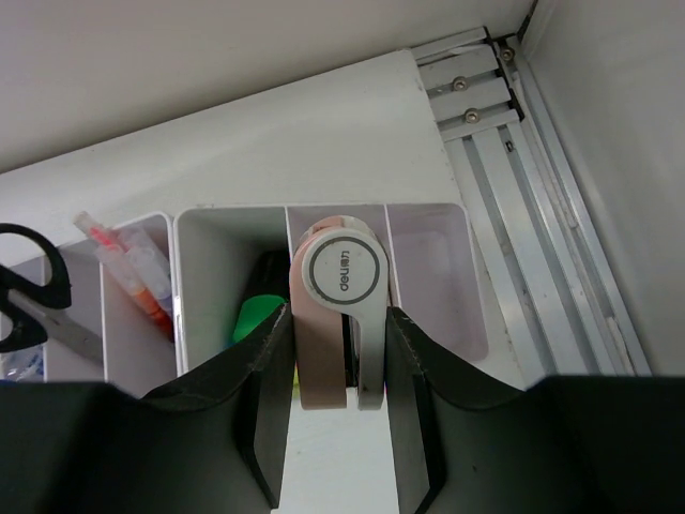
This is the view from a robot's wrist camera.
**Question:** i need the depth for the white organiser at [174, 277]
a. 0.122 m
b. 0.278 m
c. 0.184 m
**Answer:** c

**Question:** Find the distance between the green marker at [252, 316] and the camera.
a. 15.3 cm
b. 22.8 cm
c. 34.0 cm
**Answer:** b

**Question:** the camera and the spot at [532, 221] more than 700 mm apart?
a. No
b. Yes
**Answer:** a

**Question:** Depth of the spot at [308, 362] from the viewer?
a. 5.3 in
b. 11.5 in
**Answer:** a

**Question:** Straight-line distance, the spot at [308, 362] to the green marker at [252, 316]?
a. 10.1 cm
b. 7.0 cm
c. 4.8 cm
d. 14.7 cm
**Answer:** a

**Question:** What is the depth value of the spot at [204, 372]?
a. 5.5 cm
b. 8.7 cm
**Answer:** b

